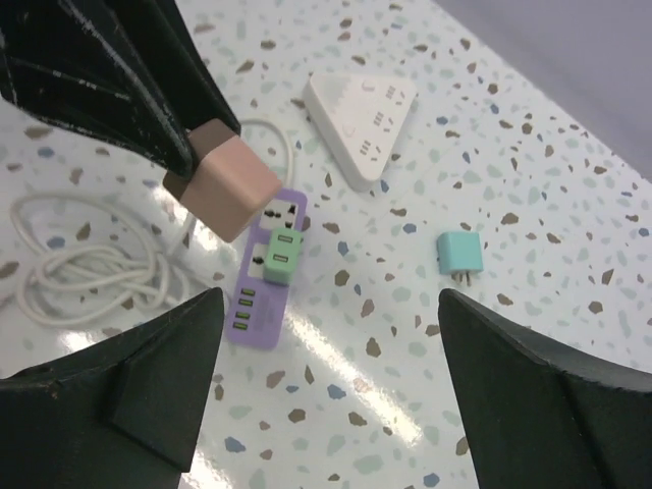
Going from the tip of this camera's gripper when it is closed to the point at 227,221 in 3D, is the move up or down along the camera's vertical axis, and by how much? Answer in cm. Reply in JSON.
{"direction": "up", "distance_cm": 3.1}

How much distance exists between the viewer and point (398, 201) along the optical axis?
1.504ft

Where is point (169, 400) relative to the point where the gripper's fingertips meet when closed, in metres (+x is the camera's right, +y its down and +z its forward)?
(-0.040, 0.020, -0.049)

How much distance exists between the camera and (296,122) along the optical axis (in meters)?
0.467

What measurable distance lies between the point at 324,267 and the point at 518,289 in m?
0.222

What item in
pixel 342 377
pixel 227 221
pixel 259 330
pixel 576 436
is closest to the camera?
pixel 576 436

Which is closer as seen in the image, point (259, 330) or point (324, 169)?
point (259, 330)

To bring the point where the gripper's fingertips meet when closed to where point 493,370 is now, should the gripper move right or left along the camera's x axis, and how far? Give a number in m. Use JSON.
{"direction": "right", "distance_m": 0.041}

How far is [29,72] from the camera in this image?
158 mm

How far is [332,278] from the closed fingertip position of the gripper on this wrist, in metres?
0.269

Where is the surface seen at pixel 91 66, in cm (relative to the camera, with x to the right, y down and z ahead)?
(-9.4, -7.1, 15.3)

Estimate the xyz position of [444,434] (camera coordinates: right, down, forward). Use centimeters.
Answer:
(10.8, 18.0, 39.0)

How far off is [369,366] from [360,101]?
283 mm

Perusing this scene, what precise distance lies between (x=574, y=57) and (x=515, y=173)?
188 mm

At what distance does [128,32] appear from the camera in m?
0.176

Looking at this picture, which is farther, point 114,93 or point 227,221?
point 227,221

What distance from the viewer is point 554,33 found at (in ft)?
1.710

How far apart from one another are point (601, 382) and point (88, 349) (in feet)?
0.332

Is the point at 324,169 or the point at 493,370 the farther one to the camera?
the point at 324,169

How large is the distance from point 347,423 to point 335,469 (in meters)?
0.041

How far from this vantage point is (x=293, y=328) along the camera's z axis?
396 millimetres

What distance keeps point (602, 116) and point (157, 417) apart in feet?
2.156

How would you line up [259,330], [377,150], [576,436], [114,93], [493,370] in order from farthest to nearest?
[377,150]
[259,330]
[114,93]
[493,370]
[576,436]

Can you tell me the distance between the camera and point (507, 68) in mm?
551

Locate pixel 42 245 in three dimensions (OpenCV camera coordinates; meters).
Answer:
(-0.279, -0.005, 0.378)

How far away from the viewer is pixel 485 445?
0.340 ft

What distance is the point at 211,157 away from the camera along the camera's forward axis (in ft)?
0.552
